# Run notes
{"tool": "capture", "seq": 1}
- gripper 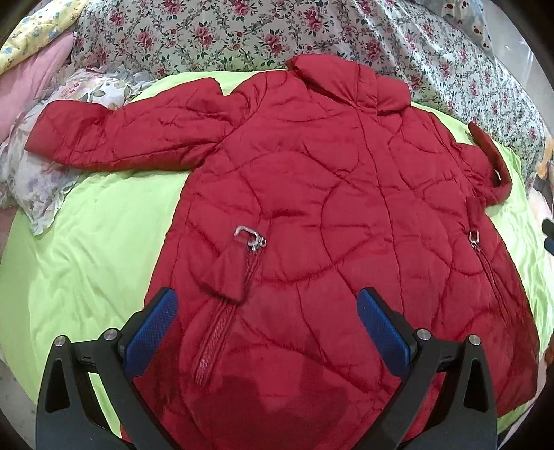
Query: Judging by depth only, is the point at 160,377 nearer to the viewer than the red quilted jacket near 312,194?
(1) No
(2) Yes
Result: (2)
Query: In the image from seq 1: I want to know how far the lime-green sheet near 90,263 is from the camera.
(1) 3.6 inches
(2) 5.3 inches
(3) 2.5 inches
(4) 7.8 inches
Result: (4)
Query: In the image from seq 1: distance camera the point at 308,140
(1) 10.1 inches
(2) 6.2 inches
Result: (1)
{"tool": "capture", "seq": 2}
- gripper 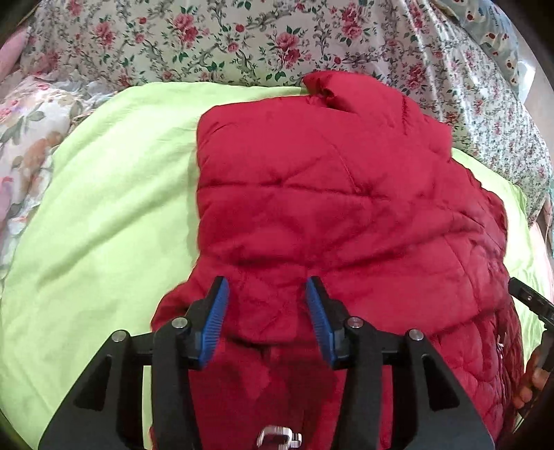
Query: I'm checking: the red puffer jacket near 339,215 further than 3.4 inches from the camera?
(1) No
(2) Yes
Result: (2)
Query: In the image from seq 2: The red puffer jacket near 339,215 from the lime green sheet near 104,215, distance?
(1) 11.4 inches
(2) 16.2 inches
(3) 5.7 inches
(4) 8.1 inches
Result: (4)
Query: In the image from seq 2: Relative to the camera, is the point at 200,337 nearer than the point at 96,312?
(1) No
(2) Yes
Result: (2)
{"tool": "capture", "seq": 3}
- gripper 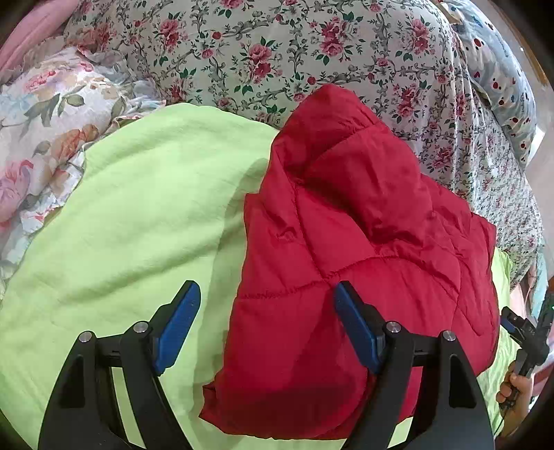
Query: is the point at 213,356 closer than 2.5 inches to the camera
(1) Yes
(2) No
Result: (2)
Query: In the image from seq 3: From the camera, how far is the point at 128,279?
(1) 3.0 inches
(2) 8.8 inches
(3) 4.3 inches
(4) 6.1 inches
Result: (4)
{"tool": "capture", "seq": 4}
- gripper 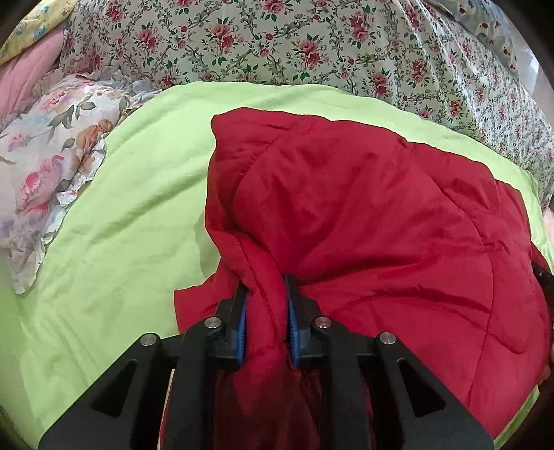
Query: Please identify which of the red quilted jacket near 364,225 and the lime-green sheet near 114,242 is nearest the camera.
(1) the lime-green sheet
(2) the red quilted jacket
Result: (2)
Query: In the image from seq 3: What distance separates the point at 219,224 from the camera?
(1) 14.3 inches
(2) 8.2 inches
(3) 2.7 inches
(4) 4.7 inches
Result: (2)
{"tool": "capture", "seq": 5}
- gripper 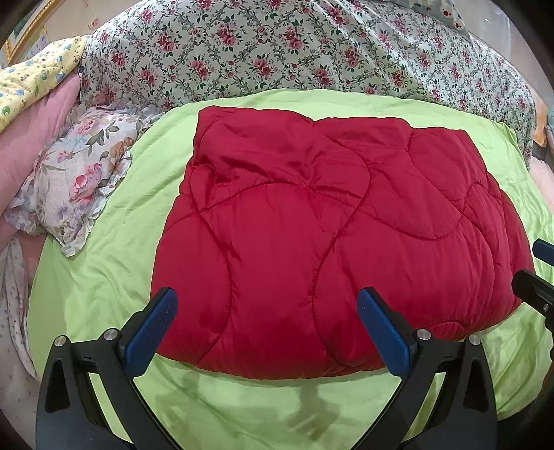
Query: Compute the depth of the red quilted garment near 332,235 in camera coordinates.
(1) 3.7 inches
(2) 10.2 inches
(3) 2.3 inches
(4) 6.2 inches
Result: (4)
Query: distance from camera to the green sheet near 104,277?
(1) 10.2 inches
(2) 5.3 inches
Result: (1)
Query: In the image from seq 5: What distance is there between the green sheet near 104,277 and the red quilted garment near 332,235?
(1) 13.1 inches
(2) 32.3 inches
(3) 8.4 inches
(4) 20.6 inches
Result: (1)
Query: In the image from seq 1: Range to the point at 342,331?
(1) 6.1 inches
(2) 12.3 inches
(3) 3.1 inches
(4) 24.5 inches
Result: (1)
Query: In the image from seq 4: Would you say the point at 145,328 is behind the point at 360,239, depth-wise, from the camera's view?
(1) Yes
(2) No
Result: (1)
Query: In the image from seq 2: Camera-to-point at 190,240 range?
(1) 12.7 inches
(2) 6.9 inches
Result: (2)
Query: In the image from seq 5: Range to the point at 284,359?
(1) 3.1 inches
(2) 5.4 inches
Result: (2)
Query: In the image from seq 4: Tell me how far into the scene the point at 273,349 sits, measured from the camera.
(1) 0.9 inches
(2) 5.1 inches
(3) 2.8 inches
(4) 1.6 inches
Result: (3)
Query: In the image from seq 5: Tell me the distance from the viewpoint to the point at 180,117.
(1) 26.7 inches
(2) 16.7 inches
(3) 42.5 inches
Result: (2)
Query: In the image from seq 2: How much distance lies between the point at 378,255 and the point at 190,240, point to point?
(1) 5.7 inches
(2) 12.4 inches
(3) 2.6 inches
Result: (1)
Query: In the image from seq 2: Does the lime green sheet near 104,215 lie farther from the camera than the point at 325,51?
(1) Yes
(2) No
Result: (2)
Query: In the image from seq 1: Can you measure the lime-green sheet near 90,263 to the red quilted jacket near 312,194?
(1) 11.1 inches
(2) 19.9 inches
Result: (1)
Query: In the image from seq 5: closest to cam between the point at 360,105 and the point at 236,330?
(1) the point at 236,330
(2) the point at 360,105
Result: (1)
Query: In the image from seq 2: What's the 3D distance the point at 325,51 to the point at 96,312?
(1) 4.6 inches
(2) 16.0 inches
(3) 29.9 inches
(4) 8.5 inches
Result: (2)
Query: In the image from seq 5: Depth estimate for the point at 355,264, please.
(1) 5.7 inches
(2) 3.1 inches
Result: (1)
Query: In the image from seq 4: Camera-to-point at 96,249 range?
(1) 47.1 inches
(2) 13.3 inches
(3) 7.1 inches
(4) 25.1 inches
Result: (3)
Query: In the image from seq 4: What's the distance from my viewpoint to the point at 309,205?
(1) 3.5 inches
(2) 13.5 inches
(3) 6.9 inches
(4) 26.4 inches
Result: (1)
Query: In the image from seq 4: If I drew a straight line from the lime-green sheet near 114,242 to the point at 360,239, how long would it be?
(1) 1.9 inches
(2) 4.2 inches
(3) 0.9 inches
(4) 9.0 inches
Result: (4)
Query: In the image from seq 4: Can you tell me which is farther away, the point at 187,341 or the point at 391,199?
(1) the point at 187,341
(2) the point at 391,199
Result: (2)
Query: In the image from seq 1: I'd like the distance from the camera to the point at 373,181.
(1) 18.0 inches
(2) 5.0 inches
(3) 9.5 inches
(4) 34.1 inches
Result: (3)
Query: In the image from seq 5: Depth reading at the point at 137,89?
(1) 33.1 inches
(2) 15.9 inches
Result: (2)
